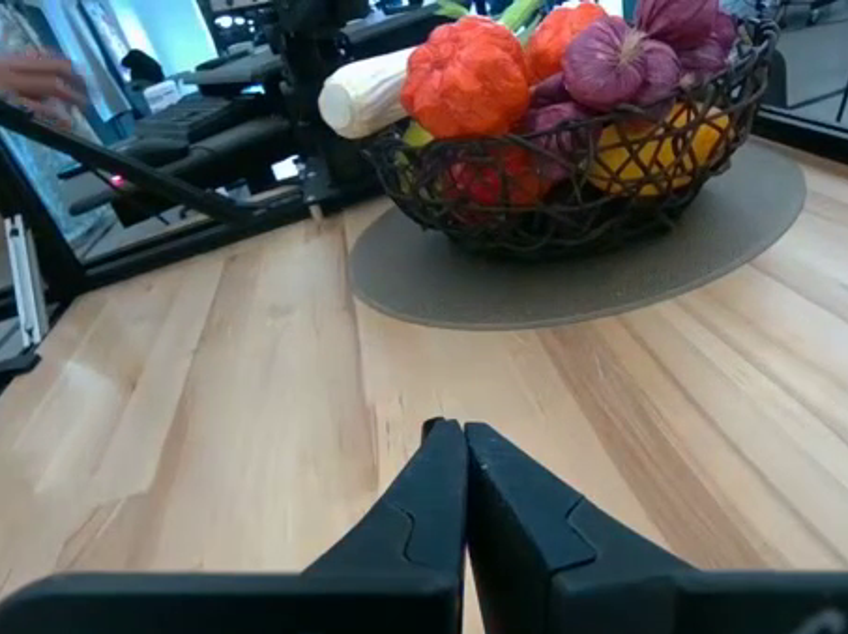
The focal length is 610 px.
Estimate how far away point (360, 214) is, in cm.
68.3
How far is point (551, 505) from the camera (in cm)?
7.2
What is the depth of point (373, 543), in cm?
6.3
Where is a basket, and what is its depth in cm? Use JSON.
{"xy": [525, 202], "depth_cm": 40.0}
